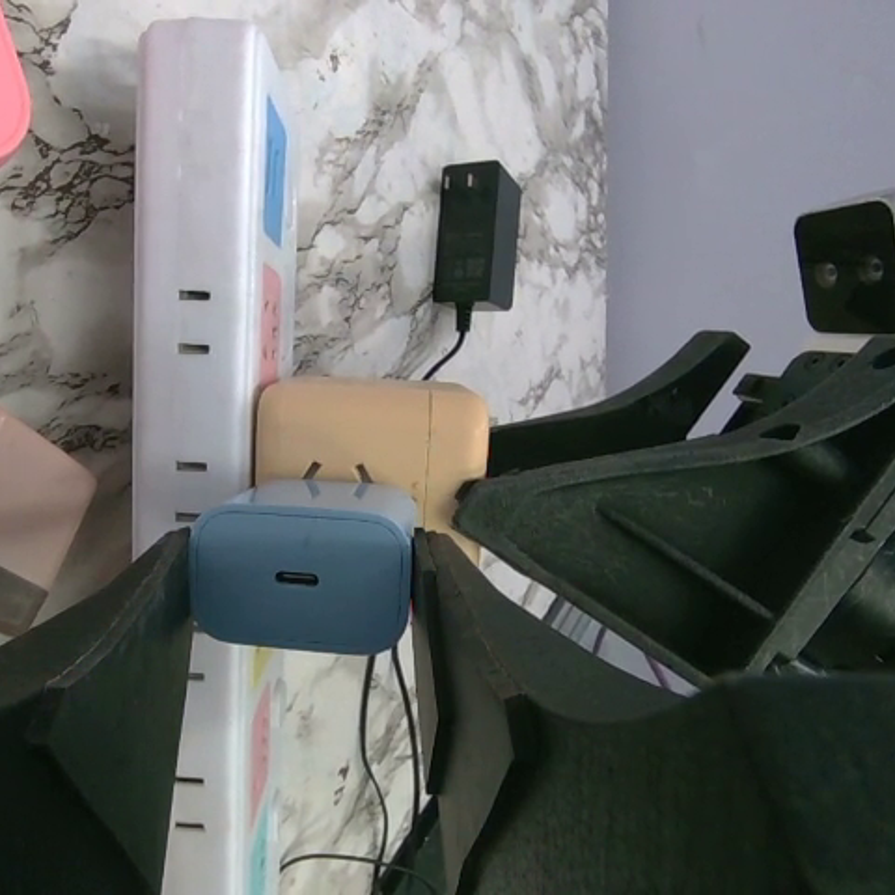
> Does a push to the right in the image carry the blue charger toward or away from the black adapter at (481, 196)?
toward
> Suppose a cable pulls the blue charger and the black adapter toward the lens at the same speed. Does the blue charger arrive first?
yes
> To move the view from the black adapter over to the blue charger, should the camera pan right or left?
left
